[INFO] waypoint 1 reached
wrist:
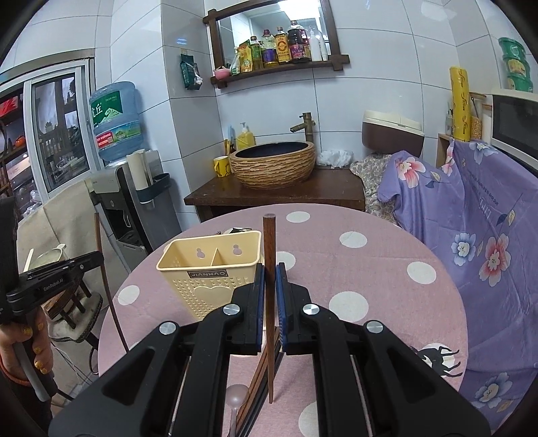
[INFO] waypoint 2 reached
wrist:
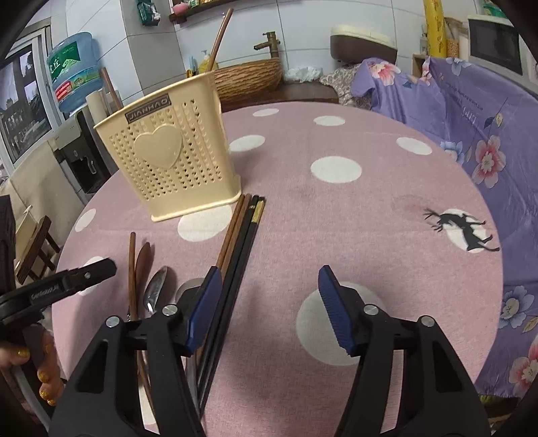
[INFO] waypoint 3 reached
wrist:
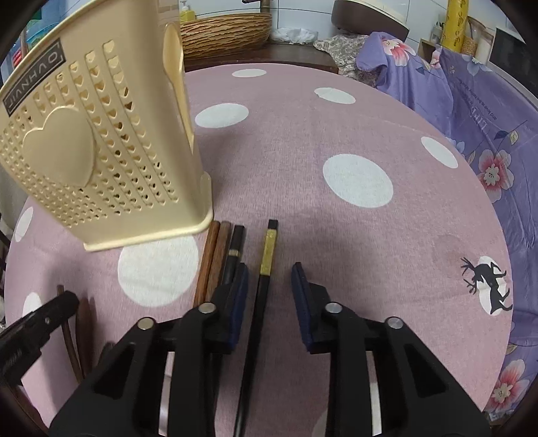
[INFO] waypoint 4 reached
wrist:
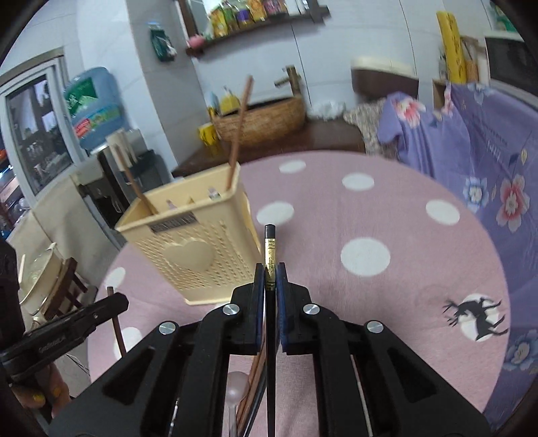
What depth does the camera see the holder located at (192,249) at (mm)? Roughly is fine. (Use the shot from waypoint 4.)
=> 195
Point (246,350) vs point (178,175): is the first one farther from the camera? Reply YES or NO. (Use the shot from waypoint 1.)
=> NO
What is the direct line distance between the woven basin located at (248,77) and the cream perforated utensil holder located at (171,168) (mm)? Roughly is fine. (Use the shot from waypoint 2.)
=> 597
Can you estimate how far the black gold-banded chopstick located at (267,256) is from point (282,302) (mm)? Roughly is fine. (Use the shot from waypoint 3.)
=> 31
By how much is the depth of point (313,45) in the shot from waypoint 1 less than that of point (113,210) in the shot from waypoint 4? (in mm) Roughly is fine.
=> 165
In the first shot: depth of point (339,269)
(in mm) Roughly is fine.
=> 402
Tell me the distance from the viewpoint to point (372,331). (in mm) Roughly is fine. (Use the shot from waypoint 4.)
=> 63
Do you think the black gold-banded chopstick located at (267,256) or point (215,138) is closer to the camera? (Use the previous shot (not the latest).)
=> black gold-banded chopstick located at (267,256)
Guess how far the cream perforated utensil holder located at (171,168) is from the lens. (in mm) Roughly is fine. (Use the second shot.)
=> 207
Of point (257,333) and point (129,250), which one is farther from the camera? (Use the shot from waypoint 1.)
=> point (129,250)
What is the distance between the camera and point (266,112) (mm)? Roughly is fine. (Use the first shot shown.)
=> 1055
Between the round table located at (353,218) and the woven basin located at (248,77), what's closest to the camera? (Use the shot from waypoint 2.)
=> round table
